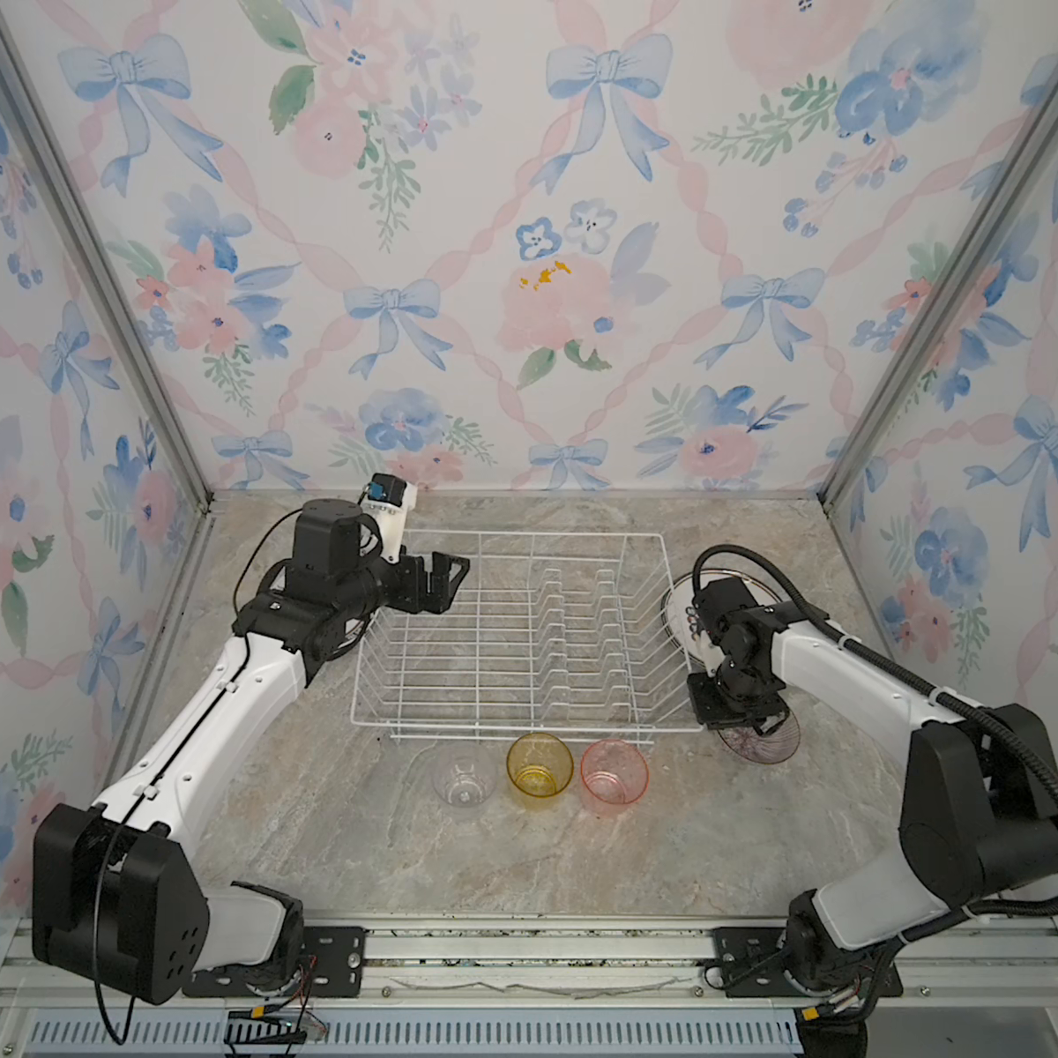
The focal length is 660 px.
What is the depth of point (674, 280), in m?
0.96
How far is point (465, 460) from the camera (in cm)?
121.0
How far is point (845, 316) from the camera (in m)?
0.99
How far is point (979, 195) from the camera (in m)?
0.85
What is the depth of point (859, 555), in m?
1.19
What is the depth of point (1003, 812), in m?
0.48
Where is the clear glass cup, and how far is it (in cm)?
(409, 687), 97.1 cm
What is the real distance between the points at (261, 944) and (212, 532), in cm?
76.4
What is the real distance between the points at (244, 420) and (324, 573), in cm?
64.6
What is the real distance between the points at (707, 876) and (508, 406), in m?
0.76
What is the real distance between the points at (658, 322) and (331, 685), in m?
0.74
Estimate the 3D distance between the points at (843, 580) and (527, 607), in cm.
54.1
